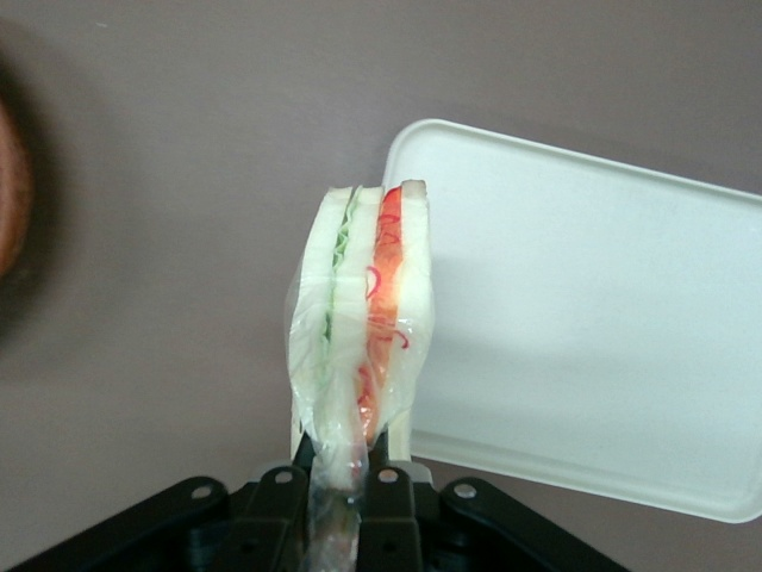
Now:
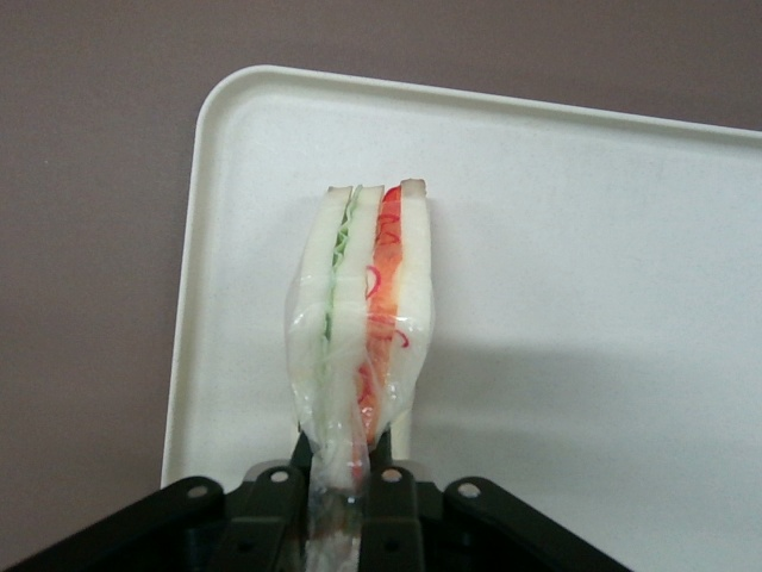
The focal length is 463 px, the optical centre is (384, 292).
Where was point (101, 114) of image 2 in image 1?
[319, 135]
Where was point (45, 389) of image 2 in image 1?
[264, 310]
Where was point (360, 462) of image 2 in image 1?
moved
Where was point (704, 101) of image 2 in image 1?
[709, 165]
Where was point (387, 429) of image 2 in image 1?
on the gripper
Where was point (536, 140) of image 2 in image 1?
[598, 180]
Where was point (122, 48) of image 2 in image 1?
[337, 93]
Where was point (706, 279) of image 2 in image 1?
[695, 279]
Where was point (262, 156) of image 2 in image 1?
[422, 173]
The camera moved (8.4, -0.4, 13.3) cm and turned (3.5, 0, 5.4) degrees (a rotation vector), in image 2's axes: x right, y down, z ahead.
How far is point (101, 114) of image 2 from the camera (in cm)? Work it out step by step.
Same point in image 1: (319, 135)
Lens distortion: small
With the camera's turn undone = (319, 135) rotated by (-3.5, 0, -5.4) degrees = (307, 173)
Parallax in x = 307 − 101 = 206 px
Pixels from centre = 307 − 384 = -77 px
Depth = (focal length × move right − pixels from centre × move ahead) / parallax = (463 × 8.4 − (-77) × 13.3) / 206 = (3889.2 − (-1024.1)) / 206 = 4913.3 / 206 = 23.9 cm
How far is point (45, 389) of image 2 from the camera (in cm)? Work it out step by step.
Same point in image 1: (264, 310)
Lens distortion: small
With the camera's turn undone = (264, 310) rotated by (-3.5, 0, -5.4) degrees = (267, 350)
Parallax in x = 267 − 45 = 222 px
Pixels from centre = 267 − 384 = -117 px
Depth = (focal length × move right − pixels from centre × move ahead) / parallax = (463 × 8.4 − (-117) × 13.3) / 222 = (3889.2 − (-1556.1)) / 222 = 5445.3 / 222 = 24.5 cm
